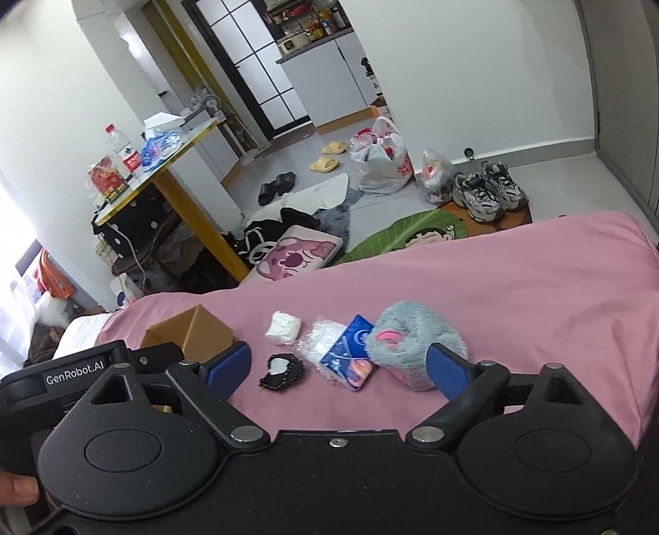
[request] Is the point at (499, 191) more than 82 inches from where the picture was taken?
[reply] no
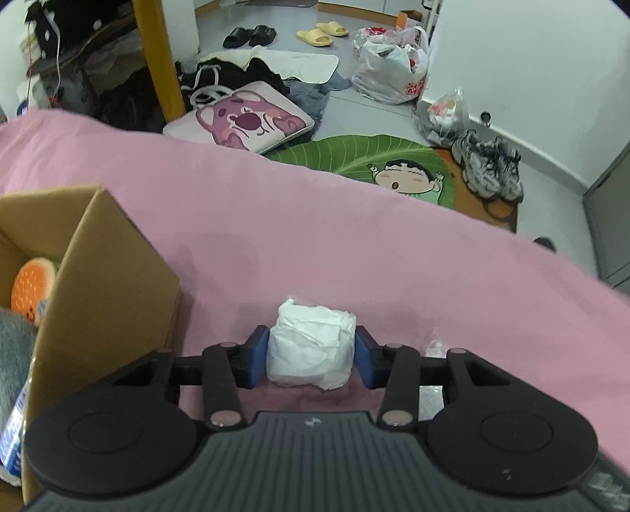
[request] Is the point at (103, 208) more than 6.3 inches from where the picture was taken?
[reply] no
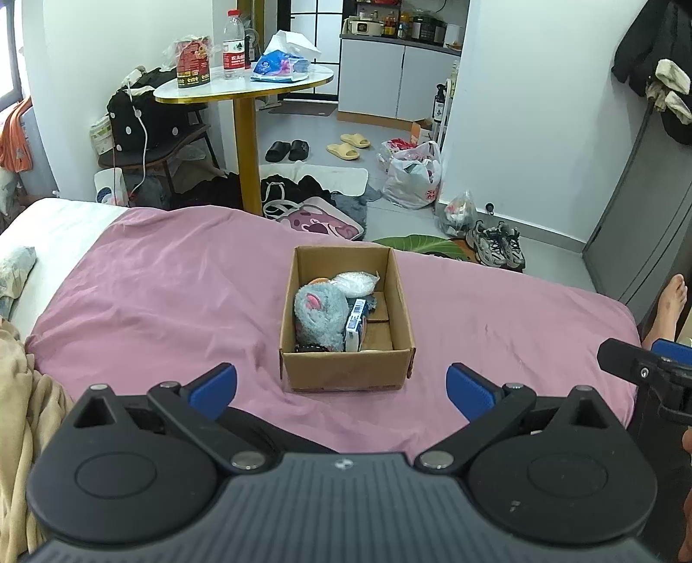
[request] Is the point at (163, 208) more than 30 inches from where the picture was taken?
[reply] yes
